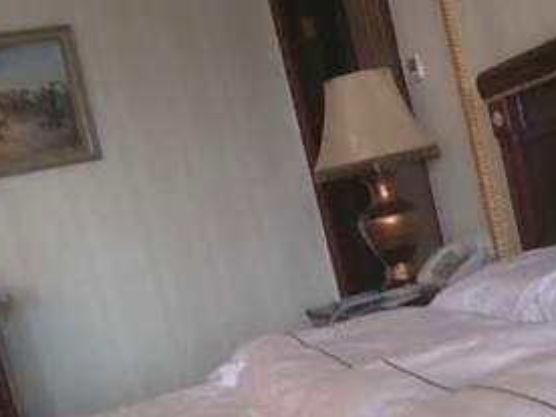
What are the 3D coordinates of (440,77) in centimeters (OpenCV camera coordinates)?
(54.4, -43.4, 263.7)

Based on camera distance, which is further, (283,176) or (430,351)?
(283,176)

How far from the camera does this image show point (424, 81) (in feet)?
9.02

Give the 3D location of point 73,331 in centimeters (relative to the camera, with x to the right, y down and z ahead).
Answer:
(-91.9, 56.3, 363.9)

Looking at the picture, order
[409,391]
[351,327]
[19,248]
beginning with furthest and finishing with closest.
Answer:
[19,248]
[351,327]
[409,391]

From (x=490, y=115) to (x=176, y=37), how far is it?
2.03 m

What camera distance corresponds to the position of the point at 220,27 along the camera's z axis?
3.96 m

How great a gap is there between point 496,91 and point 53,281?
2249mm

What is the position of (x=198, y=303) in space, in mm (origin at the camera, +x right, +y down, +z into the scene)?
(-374, 459, 3811)

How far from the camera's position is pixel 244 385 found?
5.335 feet

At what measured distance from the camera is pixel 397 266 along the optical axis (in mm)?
2671

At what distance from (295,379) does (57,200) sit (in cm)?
262.5

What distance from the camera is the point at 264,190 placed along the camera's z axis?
395.5 centimetres

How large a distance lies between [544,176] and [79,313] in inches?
90.85

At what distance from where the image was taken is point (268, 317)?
390.1cm

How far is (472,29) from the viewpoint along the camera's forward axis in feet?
7.87

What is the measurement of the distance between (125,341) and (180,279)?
1.258 ft

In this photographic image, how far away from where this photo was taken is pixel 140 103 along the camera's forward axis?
12.529ft

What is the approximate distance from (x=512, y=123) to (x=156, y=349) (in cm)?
216.1

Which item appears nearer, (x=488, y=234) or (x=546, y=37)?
(x=546, y=37)

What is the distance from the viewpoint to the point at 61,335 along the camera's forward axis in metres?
3.62

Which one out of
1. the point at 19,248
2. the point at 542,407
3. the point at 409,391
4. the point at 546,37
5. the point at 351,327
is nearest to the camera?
the point at 542,407

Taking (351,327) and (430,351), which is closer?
(430,351)
